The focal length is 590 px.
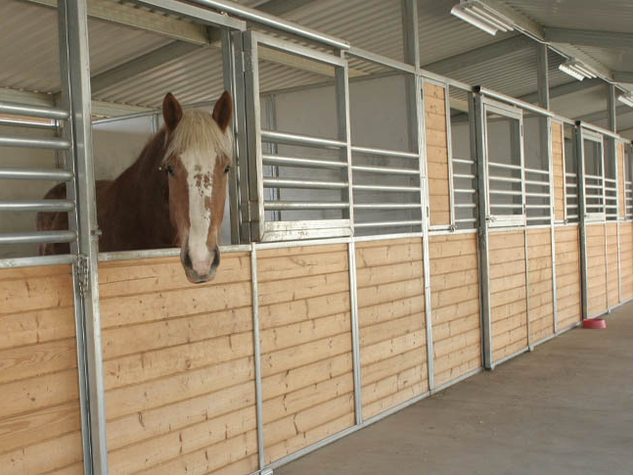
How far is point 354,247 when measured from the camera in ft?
10.8

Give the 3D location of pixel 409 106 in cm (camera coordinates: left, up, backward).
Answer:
(-62, 87, -395)

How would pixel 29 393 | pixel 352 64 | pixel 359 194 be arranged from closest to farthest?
pixel 29 393, pixel 359 194, pixel 352 64

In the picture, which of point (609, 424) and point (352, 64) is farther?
point (352, 64)

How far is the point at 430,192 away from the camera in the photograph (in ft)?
13.3

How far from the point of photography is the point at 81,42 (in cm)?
196

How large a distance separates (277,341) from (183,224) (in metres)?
1.00

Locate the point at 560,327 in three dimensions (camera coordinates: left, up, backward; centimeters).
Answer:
(-249, -92, -615)

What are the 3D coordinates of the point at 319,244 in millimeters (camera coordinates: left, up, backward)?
(-14, -35, -3033)

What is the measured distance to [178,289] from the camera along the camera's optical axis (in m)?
2.28

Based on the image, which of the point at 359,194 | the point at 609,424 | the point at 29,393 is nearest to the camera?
the point at 29,393

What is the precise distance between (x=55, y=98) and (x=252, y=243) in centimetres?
562

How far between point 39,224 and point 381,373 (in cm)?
226

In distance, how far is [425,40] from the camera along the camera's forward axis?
23.0ft

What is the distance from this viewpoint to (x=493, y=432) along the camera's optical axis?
3.18 metres

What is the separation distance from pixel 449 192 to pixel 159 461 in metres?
2.84

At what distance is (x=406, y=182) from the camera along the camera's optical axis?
4343mm

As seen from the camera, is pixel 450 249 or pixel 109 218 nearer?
pixel 109 218

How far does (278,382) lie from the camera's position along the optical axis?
2760 mm

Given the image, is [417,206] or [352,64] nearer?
[417,206]

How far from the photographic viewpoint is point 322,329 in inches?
120

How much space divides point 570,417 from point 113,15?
4.36 m

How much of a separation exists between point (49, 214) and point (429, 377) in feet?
8.57
